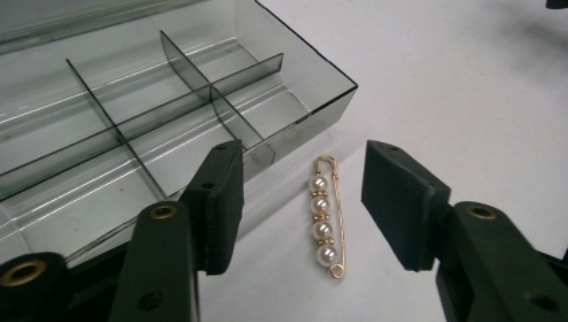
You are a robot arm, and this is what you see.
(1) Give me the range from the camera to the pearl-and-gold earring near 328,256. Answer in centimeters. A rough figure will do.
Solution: About 15 cm
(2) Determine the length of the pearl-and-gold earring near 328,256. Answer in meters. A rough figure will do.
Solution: About 0.07 m
